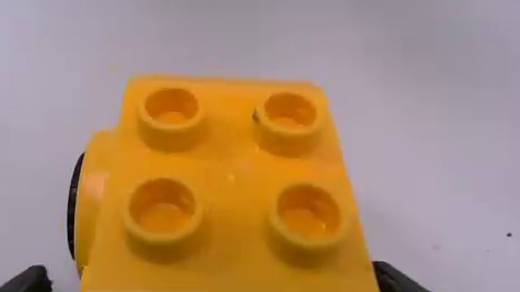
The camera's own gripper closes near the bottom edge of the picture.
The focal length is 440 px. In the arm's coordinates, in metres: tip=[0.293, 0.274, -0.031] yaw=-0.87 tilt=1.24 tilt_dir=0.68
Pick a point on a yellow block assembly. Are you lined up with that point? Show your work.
Yellow block assembly: pixel (223, 262)
Spot straight below the gripper: (209, 289)
Gap right in the picture ≈ -0.001 m
Gap up in the picture ≈ -0.011 m (measured parallel to the ground, though from here the point appears above the landing spot)
Picture right, in the arm's axes = (cos(yaw), sin(yaw)) = (cos(-0.87), sin(-0.87)) = (0.645, -0.764)
Picture up, in the arm's axes = (-sin(yaw), cos(yaw)) = (0.764, 0.645)
Move = gap right × picture right + gap up × picture up = -0.001 × (0.645, -0.764) + (-0.011) × (0.764, 0.645) = (-0.009, -0.006) m
New position = tip + move = (0.293, 0.274) + (-0.009, -0.006) = (0.284, 0.268) m
Length of the move = √((-0.009)² + (-0.006)²) = 0.011 m
Lined up (within 0.02 m)? 0.011 < 0.02, so yes
